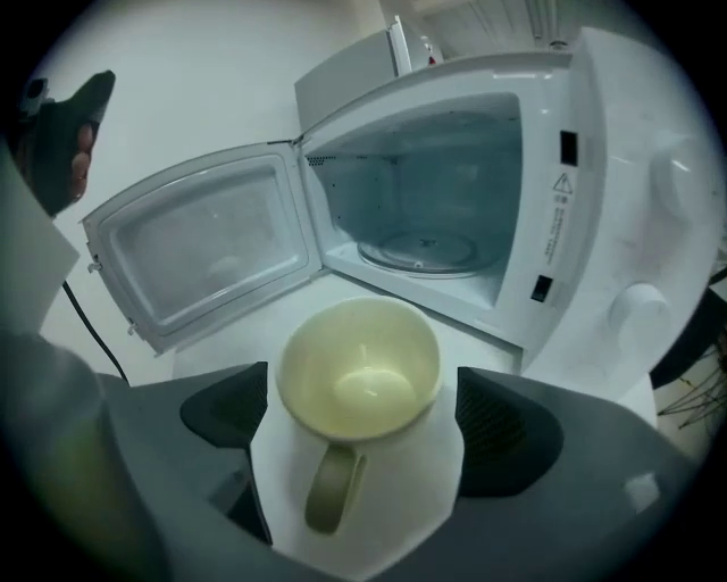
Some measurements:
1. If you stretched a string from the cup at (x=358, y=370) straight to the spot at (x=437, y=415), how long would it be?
I get 8.0 cm.
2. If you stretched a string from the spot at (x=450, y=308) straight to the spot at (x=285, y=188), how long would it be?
I get 29.6 cm.
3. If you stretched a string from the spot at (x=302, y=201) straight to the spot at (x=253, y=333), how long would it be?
I get 22.5 cm.
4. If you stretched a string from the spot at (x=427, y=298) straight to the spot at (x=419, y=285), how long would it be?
I get 1.8 cm.
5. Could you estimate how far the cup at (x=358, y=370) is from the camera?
Its depth is about 14.5 cm.
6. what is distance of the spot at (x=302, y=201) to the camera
Around 26.6 cm.
